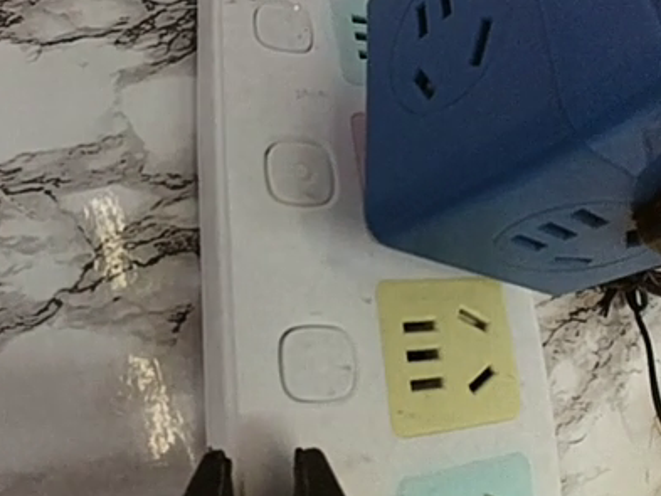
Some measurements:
For the blue cube plug at column 559, row 59 to get to the power strip at column 354, row 348, it must be dragged across the image to the left.
Compared with the power strip at column 354, row 348, the blue cube plug at column 559, row 59 is, in distance from the camera, closer.
Toward the blue cube plug at column 559, row 59, the power strip at column 354, row 348 must move in the image in this vertical direction: up.
